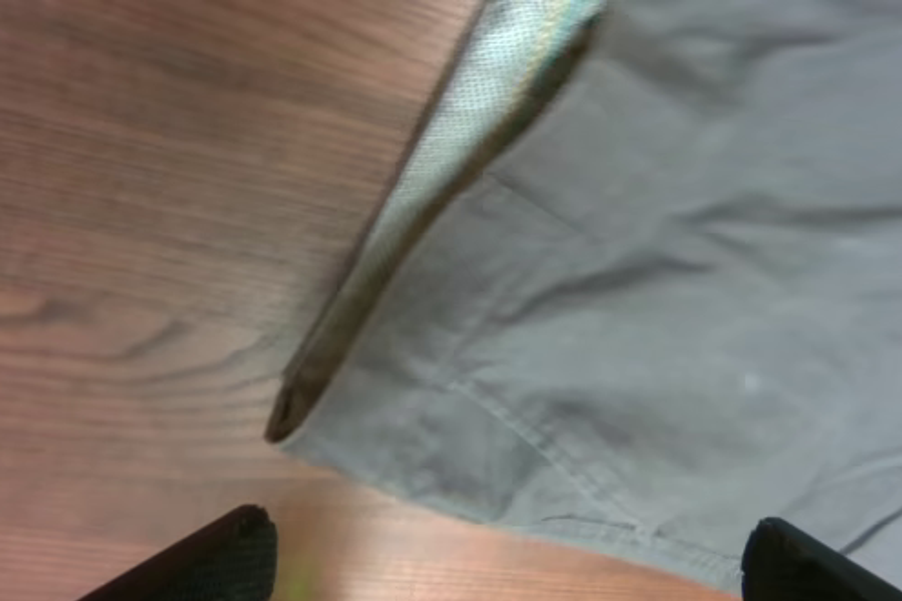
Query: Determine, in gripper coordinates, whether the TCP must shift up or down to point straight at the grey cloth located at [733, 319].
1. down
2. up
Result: 1
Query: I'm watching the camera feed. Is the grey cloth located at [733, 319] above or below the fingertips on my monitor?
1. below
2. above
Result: 2
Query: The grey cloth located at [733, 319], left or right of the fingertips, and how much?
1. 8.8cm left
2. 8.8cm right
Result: 2
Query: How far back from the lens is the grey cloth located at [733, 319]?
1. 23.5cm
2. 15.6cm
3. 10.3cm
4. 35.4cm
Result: 1
